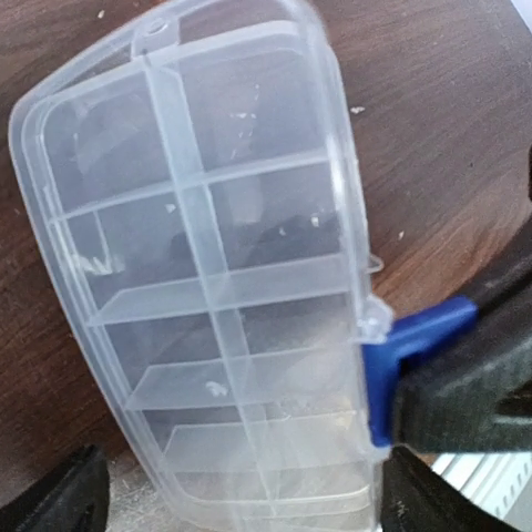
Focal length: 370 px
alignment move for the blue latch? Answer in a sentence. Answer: The alignment correction needed for the blue latch in the gripper frame is 2.5 cm right and 5.8 cm up.
